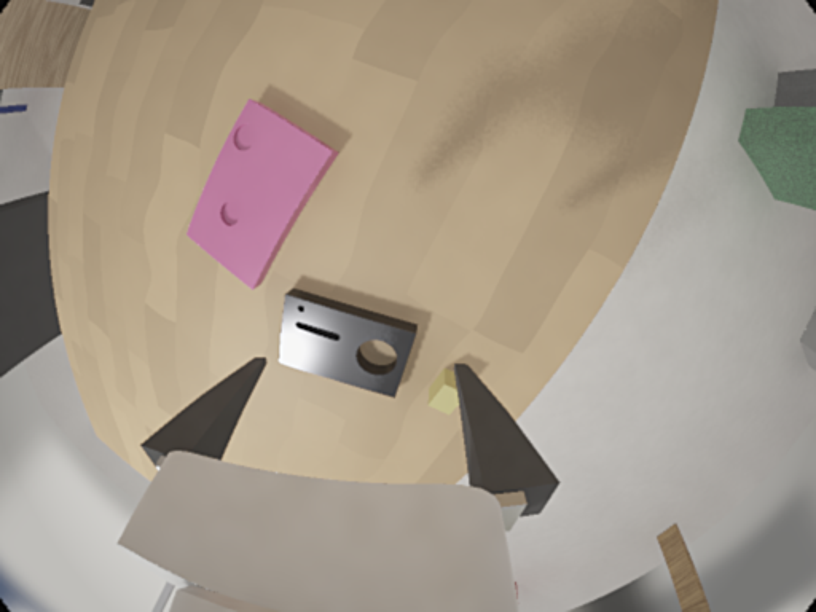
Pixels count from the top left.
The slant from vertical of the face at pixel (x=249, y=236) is 90°.
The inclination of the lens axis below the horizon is 66°.
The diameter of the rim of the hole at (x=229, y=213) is 2.1 cm.
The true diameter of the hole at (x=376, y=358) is 3.6 cm.
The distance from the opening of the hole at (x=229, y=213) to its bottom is 0.5 cm.
